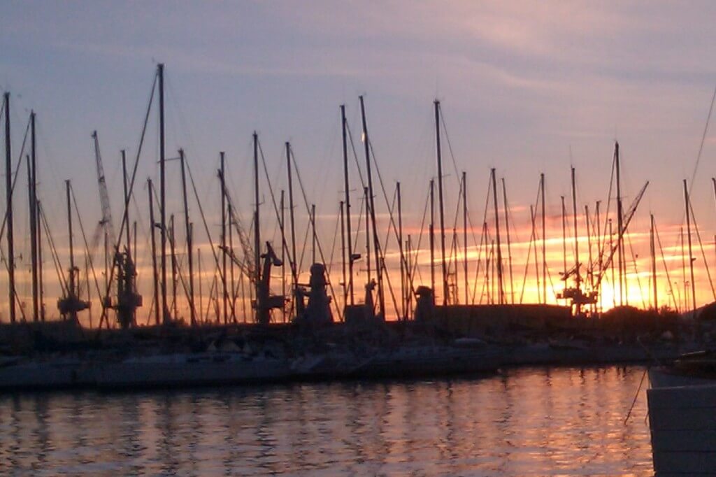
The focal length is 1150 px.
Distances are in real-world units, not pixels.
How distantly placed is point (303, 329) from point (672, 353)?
2341 cm

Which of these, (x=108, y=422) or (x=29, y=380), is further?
(x=29, y=380)

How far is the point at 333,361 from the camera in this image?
2350 inches

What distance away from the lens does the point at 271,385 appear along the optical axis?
57406mm

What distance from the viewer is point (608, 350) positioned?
7531 cm

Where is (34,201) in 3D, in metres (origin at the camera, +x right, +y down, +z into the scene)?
(-17.88, -2.07, 63.31)

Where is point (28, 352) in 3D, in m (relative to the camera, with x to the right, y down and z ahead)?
(-17.68, 6.09, 61.41)

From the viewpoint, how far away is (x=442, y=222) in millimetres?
70562

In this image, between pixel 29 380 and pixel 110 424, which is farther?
pixel 29 380

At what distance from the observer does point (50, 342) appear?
204ft

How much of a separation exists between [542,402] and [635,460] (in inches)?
744

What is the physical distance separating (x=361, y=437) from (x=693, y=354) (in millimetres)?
11065

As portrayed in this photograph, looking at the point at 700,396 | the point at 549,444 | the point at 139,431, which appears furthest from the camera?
the point at 139,431

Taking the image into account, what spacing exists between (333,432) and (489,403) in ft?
36.8

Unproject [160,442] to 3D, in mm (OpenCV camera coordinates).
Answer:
(-5643, 5823, 32719)

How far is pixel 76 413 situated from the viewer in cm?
4441

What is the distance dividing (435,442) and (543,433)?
11.6 feet

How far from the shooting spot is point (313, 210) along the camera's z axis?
75.9 m

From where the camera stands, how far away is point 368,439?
31438 millimetres

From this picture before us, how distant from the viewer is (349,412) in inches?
1624

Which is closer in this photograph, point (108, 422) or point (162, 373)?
point (108, 422)

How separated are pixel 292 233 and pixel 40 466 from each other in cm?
4722

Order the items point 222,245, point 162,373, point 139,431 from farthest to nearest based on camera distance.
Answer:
point 222,245 → point 162,373 → point 139,431
